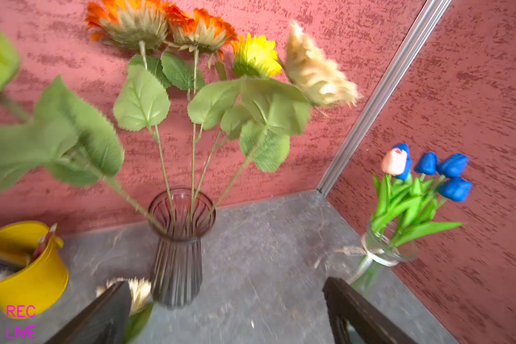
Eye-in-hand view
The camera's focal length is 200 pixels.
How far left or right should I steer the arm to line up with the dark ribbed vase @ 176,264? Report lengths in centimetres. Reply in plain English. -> Best guess: 8.0 cm left.
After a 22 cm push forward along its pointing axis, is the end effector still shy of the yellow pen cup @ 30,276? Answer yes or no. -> No.
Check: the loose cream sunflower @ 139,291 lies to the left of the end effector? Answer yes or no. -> Yes.
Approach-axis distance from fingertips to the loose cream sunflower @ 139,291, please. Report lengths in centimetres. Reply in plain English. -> 16.6 cm in the pointing direction.
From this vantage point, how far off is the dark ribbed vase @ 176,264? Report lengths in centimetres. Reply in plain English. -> Roughly 32.1 cm from the viewpoint.
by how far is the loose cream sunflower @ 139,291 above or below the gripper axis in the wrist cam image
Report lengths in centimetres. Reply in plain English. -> Should be 24.0 cm down.
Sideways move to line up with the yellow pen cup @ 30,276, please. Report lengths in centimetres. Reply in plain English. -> 29.1 cm left to line up with the yellow pen cup @ 30,276.
